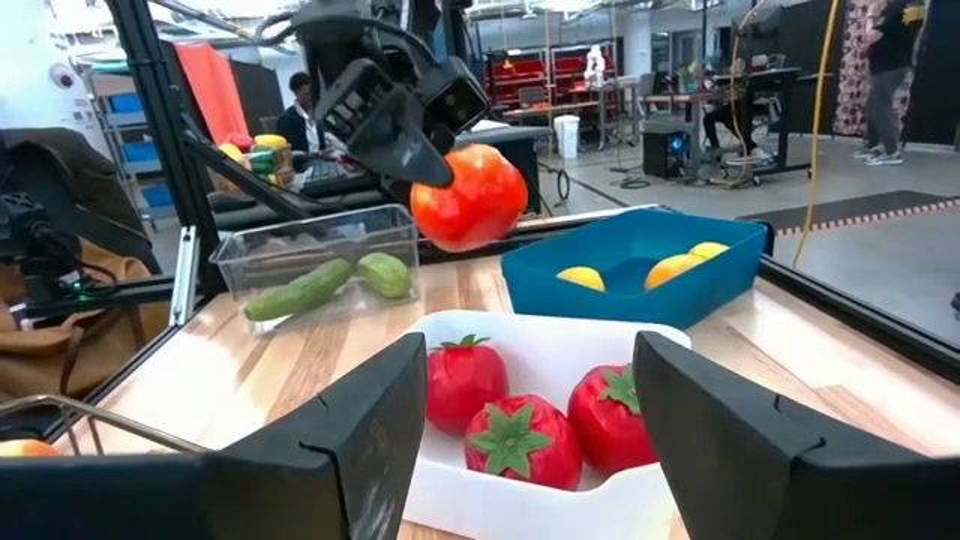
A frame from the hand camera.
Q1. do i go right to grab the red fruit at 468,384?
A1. no

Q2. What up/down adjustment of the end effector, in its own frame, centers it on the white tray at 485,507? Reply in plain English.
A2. For the arm to point straight at the white tray at 485,507, its up/down shift in the gripper's frame is 14.8 centimeters down.

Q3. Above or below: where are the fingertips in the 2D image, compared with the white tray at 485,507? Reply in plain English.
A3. In the 2D image, the fingertips are above the white tray at 485,507.

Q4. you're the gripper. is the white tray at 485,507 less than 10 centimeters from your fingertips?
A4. no

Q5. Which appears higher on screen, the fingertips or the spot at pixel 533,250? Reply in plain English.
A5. In the picture, the spot at pixel 533,250 appears higher than the fingertips.

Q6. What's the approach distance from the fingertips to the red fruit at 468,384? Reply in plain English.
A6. In the gripper's forward direction, the gap from the tips to the red fruit at 468,384 measures 18.4 centimeters.

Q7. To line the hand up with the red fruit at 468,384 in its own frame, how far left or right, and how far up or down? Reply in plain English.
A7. Aligning the claw with the red fruit at 468,384 in the tool frame takes 2.0 centimeters left and 13.0 centimeters down.

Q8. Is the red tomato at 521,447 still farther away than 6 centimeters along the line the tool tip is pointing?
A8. yes

